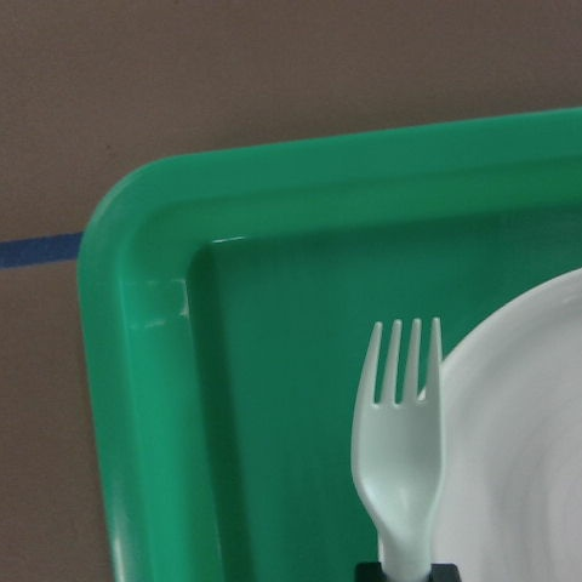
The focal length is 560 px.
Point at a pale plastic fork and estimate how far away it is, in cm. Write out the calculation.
Position in the image: (398, 460)
Edge pixels: (352, 449), (443, 449)
Size in the image = 443 - 352 = 91 px
True size ~ 2.4 cm
Distance = focal length * true size / size in the image = 560 * 2.4 / 91 = 14.8 cm
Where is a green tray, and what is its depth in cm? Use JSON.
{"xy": [241, 269], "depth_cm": 20.3}
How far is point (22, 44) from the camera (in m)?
0.210
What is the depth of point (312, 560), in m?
0.202
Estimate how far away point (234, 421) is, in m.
0.203
